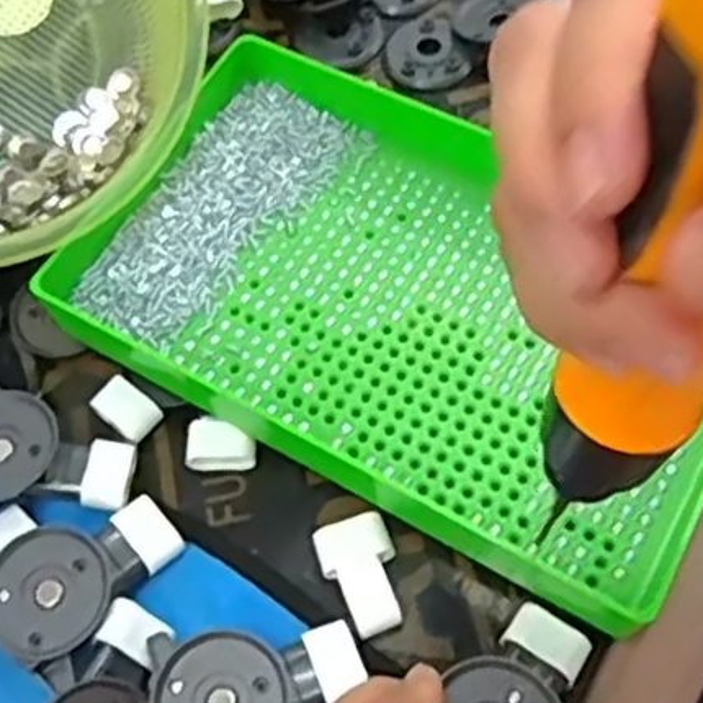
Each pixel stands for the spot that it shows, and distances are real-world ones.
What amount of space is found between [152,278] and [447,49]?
0.575 ft

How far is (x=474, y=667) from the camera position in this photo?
317 mm

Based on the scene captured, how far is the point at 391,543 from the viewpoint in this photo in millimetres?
354

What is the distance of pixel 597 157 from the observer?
15.3 cm

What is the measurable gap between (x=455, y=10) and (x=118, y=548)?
290 millimetres

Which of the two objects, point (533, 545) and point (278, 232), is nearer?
point (533, 545)

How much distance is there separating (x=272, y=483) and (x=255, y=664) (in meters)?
0.076

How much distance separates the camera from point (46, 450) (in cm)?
36.2

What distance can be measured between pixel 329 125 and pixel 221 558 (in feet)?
0.613

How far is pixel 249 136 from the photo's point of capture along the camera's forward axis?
0.425 m

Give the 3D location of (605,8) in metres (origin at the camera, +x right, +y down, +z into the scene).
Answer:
(0.039, -0.053, 0.157)

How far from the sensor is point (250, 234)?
1.341 ft

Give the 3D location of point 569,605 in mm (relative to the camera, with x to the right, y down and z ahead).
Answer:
(72, 84, 341)

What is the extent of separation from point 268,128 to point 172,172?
45mm

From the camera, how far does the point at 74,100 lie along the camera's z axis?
43.3 centimetres

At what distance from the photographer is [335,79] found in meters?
0.419

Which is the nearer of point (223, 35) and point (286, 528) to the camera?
point (286, 528)

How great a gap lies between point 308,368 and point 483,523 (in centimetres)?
8.6

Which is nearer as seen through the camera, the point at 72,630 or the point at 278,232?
the point at 72,630

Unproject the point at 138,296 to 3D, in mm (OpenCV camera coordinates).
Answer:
(-83, -21, 392)

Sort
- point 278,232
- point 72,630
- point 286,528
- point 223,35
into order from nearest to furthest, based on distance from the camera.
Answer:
point 72,630 < point 286,528 < point 278,232 < point 223,35

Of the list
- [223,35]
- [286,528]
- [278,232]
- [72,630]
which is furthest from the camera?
[223,35]

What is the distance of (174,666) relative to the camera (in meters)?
0.322
